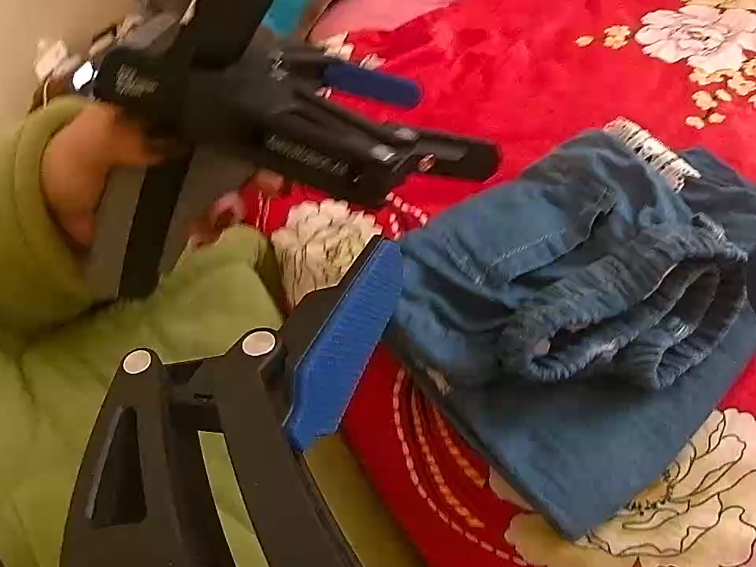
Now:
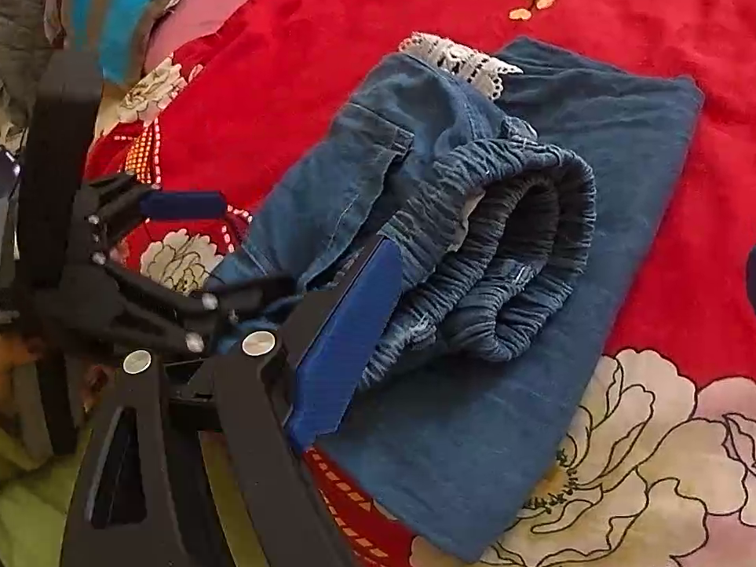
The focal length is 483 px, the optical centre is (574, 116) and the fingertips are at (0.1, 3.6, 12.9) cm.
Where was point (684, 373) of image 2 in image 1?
out of view
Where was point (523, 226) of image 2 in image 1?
[691, 299]
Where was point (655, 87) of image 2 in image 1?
out of view
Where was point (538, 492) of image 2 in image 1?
[639, 497]
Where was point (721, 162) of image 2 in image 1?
out of view
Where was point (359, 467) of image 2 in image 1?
[508, 447]
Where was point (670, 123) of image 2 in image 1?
out of view
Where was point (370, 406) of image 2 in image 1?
[529, 401]
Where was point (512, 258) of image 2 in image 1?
[677, 317]
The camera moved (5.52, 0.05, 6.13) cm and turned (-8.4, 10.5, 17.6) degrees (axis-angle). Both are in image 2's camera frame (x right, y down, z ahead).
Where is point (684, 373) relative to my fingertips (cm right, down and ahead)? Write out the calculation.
In image 1: out of view, so can't triangulate
Depth ≈ 15.4 cm
Right of the camera ≈ 4.0 cm
Down from the camera ≈ 9.3 cm
Offset = (right, down, depth) - fingertips = (4.0, 9.3, 15.4) - (0.1, 3.6, 12.9) = (3.9, 5.7, 2.5) cm
Would the fingertips close on that exact spot? no
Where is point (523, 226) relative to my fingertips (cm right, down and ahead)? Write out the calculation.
In image 1: (691, 299)
Lens distortion: too large to triangulate
Depth ≈ 18.4 cm
Right of the camera = (x - centre x) · depth / focal length = (523 - 574) · 18.4 / 483 = -1.9 cm
Down from the camera = (y - centre y) · depth / focal length = (226 - 116) · 18.4 / 483 = 4.2 cm
Offset = (right, down, depth) - fingertips = (-1.9, 4.2, 18.4) - (0.1, 3.6, 12.9) = (-2.0, 0.6, 5.5) cm
Would the fingertips close on that exact spot? no
